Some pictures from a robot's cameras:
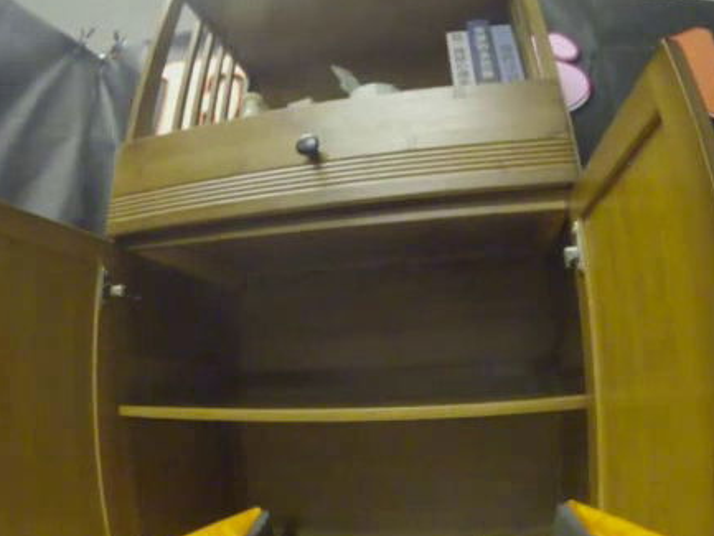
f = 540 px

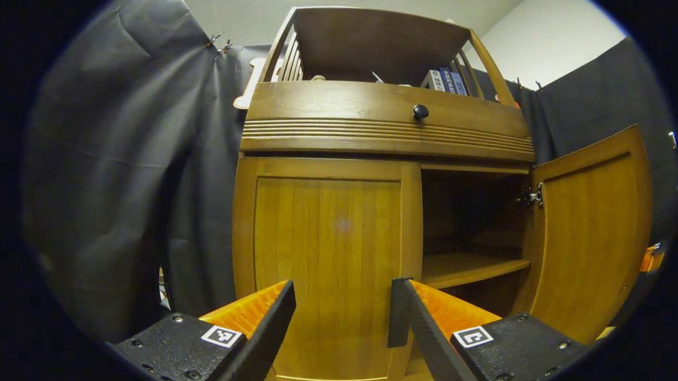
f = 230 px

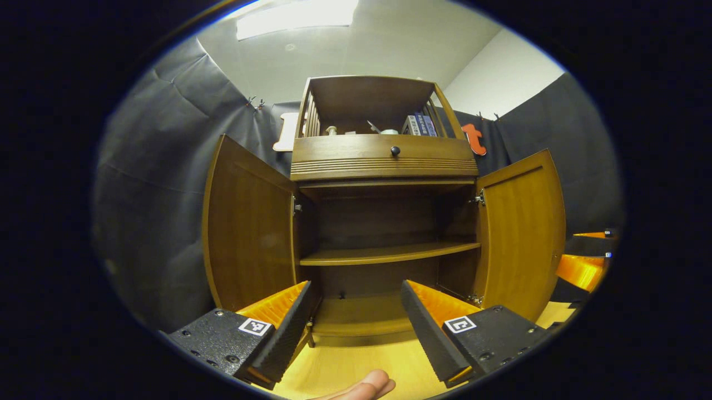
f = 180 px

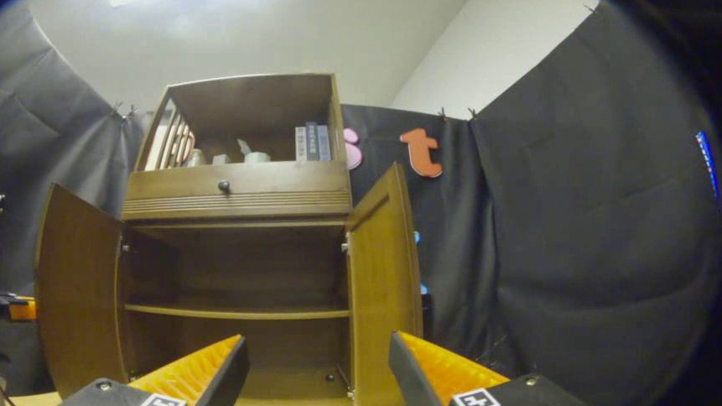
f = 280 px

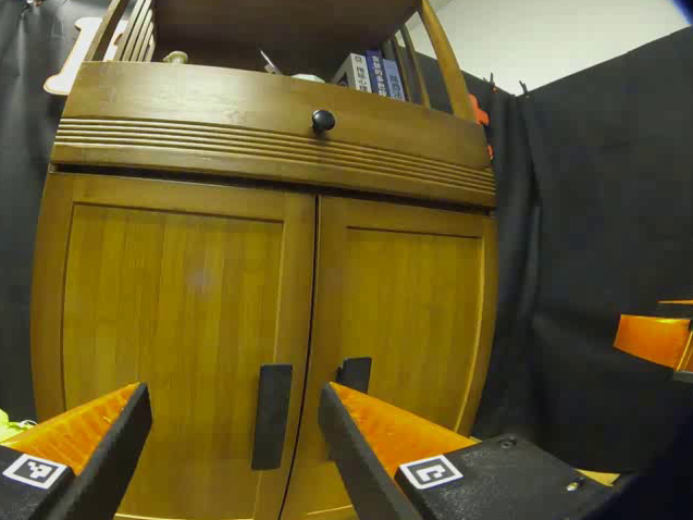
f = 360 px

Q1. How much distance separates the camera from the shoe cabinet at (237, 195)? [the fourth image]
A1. Maybe 51 cm.

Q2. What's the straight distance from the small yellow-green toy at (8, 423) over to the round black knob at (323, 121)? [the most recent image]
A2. It's about 64 cm.

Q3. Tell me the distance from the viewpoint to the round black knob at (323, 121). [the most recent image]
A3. Approximately 33 cm.

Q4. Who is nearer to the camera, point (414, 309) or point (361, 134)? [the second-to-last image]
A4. Point (414, 309) is closer to the camera.

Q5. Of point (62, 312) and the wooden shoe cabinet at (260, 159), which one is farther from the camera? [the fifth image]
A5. The farther one is the wooden shoe cabinet at (260, 159).

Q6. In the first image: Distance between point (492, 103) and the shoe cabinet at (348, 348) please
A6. They're about 48 cm apart.

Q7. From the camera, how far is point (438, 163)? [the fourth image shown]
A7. 120 cm.

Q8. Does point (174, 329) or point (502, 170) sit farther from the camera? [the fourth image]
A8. Point (502, 170) is the farther one.

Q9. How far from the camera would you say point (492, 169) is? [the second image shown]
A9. Depth: 32 cm.

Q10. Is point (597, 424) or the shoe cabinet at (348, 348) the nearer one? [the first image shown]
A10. It looks like point (597, 424) is nearer.

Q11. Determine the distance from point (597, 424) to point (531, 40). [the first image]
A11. It's about 55 cm.

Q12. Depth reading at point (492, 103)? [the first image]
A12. Looks like 49 cm.

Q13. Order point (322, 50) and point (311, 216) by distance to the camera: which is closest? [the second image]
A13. That's point (311, 216).

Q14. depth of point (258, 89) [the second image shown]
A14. It's roughly 32 cm from the lens.

